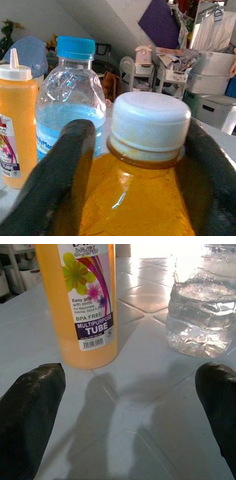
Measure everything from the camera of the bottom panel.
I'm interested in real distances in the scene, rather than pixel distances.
The straight-line distance between the spot at [201, 279] and the spot at [99, 474] is 14 cm.
The spot at [174, 462] sits 11 cm from the camera.
The photo places the spot at [201, 279] at a depth of 15 cm.
A string stretched from the spot at [215, 249] to the spot at [197, 326] would measure 6 cm.
The spot at [174, 462] and the spot at [55, 462] sit about 6 cm from each other.
The distance between the lens and the spot at [197, 326] is 17 cm.
